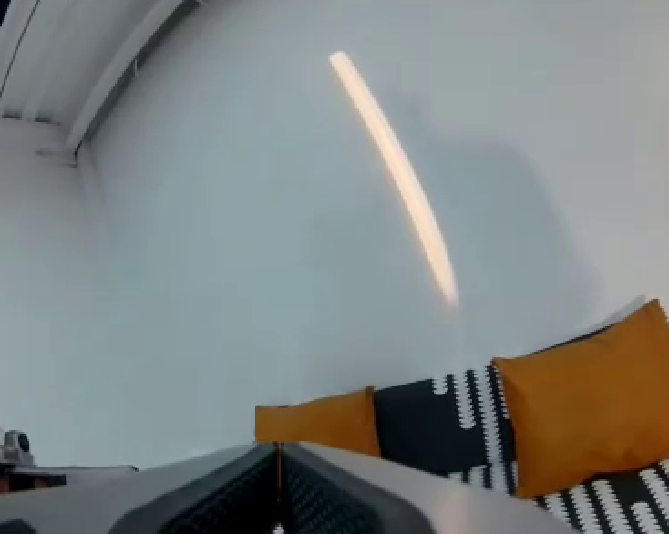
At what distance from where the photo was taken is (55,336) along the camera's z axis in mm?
948

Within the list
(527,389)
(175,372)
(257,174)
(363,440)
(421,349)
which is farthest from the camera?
(175,372)

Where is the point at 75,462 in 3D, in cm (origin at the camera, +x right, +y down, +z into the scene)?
(-123.9, 93.8, 77.4)

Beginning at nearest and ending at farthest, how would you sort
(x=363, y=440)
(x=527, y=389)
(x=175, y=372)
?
(x=527, y=389) → (x=363, y=440) → (x=175, y=372)

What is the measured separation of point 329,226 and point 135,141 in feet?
4.102

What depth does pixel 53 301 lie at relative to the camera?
1000mm

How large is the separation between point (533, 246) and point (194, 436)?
1.784 metres

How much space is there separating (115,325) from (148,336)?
0.785ft

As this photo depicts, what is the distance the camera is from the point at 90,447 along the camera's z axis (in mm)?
871

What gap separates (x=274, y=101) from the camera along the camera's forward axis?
980 mm

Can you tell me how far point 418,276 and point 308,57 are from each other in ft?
2.883

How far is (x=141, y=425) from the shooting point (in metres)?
1.171

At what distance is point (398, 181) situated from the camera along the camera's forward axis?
865 mm

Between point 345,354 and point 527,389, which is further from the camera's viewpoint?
point 345,354

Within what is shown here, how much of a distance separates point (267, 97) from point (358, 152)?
446 mm

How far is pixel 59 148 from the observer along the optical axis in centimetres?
125.0

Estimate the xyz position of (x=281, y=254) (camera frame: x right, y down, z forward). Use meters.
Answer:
(-0.194, -0.049, 1.012)

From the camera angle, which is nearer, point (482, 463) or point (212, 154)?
point (482, 463)

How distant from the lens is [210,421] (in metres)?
1.205

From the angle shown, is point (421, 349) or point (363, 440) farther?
point (421, 349)

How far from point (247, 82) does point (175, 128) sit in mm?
436

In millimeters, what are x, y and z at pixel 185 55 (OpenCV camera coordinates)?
(-696, -1102, 1110)

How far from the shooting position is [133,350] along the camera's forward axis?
1.376 metres
